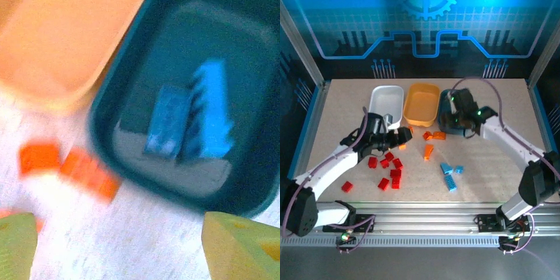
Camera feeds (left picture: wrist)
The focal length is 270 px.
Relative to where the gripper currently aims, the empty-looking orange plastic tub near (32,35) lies 10.0 centimeters left and 3.0 centimeters up.
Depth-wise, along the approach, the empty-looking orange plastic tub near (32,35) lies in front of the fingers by 26.1 centimeters.
